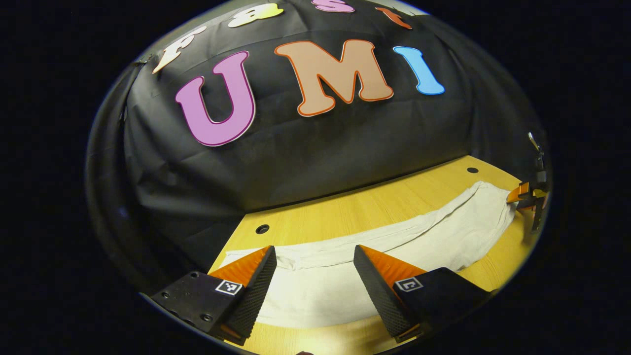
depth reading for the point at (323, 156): 48.1 cm
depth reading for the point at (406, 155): 49.0 cm
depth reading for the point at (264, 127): 41.0 cm
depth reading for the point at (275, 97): 36.8 cm
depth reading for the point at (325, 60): 31.8 cm
